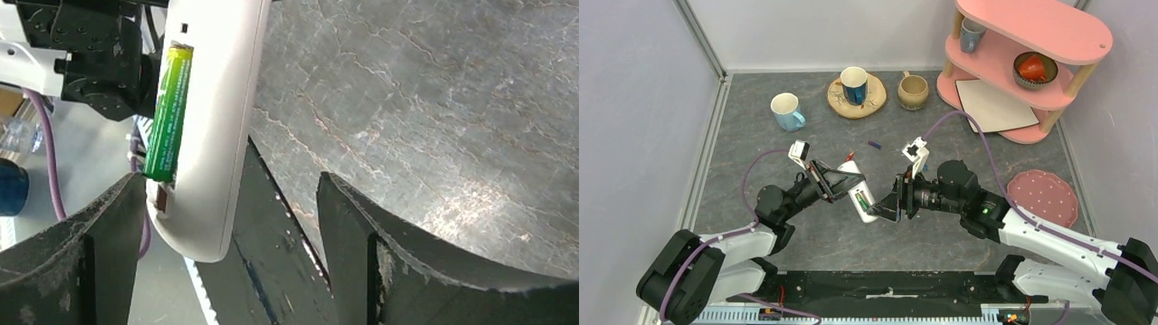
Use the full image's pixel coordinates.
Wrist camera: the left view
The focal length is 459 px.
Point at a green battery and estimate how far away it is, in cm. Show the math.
Pixel: (166, 111)
Endpoints: (158, 180), (182, 46)
Apparent span = √((182 − 158)² + (180 − 46)²) = 136 px
True span ≈ 4.3 cm
Distance from the camera = focal length × true span / apparent span = 459 × 4.3 / 136 = 14.5 cm
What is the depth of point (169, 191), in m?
0.146
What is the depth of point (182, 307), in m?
0.437
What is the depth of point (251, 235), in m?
0.401
